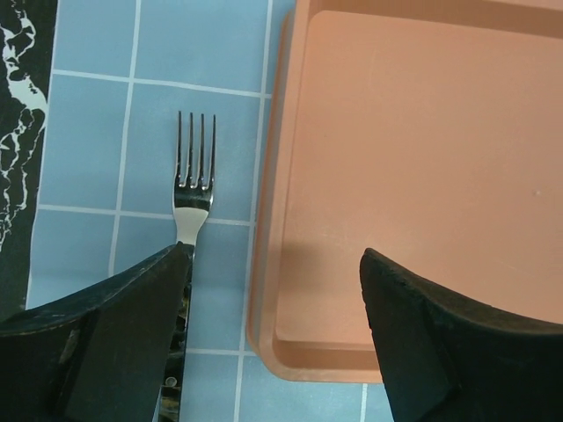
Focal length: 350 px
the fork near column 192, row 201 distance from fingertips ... 8.2 cm
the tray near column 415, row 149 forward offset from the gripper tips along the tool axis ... 8.8 cm
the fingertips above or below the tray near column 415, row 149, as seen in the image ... below
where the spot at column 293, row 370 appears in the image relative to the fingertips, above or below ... below
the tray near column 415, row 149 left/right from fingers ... 8.9 cm to the right
